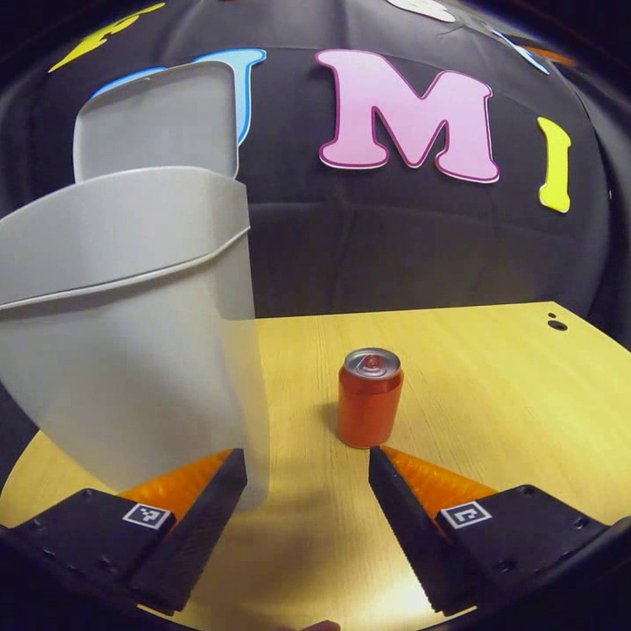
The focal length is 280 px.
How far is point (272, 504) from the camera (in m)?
0.219
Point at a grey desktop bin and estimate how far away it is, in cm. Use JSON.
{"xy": [116, 350], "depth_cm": 10.6}
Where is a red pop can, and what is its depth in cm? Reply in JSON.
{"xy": [369, 399], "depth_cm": 24.6}
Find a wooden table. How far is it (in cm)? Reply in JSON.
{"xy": [520, 394], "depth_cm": 32.8}
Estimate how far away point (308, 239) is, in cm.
48.0
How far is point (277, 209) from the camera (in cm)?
43.7
